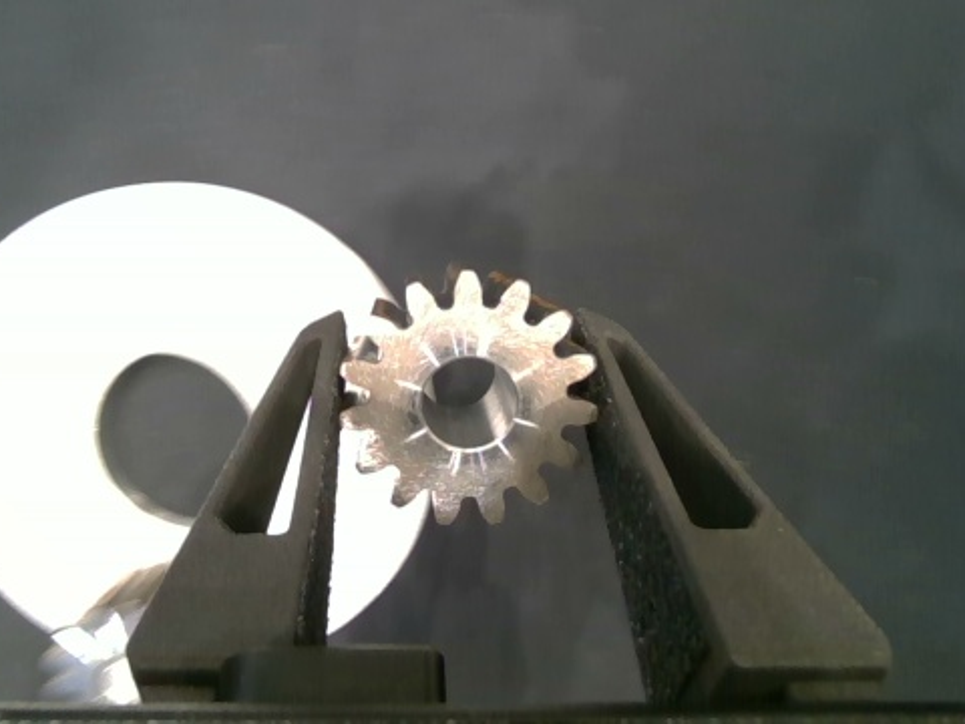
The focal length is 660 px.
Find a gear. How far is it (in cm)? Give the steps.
Position in the image: (471, 423)
Edges: (384, 335), (560, 466)
Size in pixels = √((560 - 384)² + (466 - 335)²) = 219 px
Physical size ≈ 3.5 cm
Distance = focal length · physical size / size in pixels = 660 · 3.5 / 219 = 10.5 cm
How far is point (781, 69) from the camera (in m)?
0.16
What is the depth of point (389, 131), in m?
0.17
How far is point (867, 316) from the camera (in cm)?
17.1
